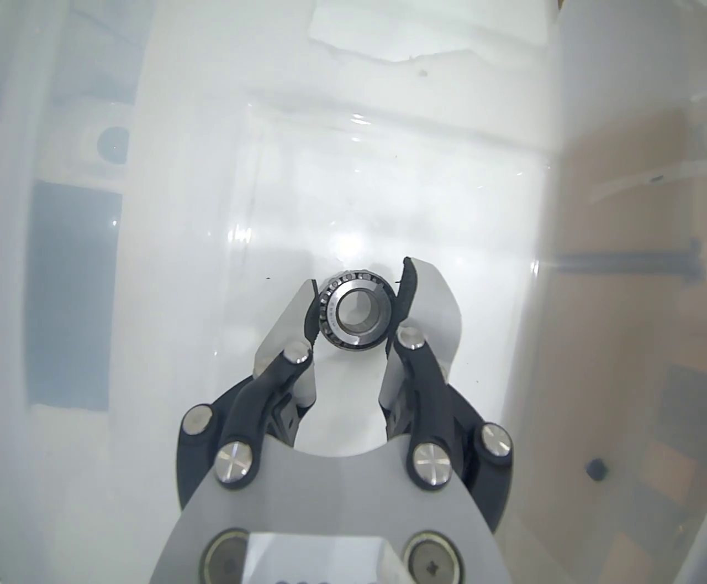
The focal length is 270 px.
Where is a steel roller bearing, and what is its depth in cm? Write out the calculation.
Location: (357, 301)
Opposite edges: (348, 349), (362, 270)
Size in pixels = √((362 − 348)² + (349 − 270)²) = 80 px
True size ≈ 3.7 cm
Distance = focal length × true size / size in pixels = 270 × 3.7 / 80 = 12.5 cm
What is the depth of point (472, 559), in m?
0.043
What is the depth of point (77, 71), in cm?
11.8
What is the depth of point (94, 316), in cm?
12.7
